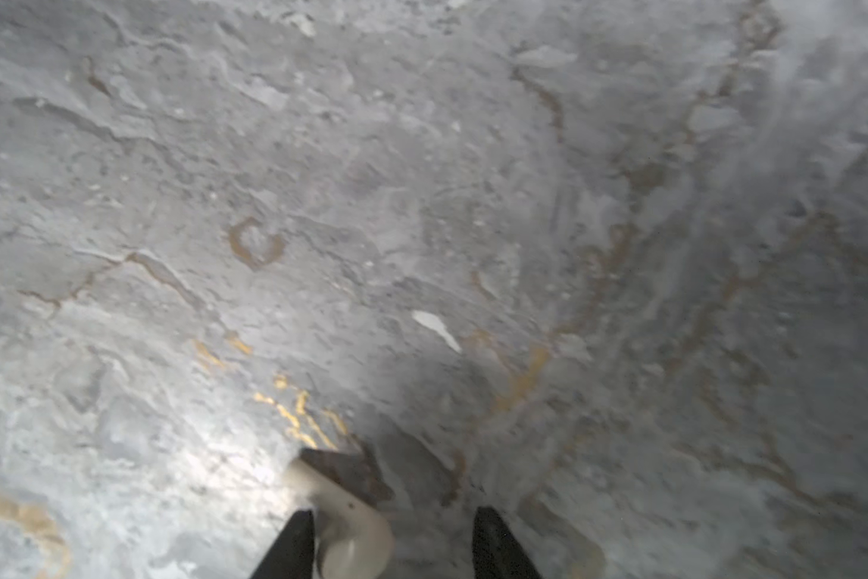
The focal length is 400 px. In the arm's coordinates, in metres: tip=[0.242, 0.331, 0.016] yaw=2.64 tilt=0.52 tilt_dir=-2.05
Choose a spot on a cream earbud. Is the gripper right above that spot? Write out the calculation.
Cream earbud: pixel (351, 546)
Where the gripper would land: (400, 523)
Offset right in the image: about -0.012 m
Offset up in the image: about -0.005 m
Image right, in the arm's axes = (cos(yaw), sin(yaw)) = (cos(2.64), sin(2.64)) = (-0.877, 0.481)
Image up, in the arm's axes = (-sin(yaw), cos(yaw)) = (-0.481, -0.877)
Move = offset right * image right + offset up * image up = -0.012 * (-0.877, 0.481) + (-0.005) * (-0.481, -0.877) = (0.013, -0.001) m
New position = tip + move = (0.242, 0.331) + (0.013, -0.001) = (0.255, 0.330) m
Distance to move = sqrt(0.013^2 + (-0.001)^2) = 0.013 m
Lined up (within 0.02 m)? 0.013 < 0.02, so yes
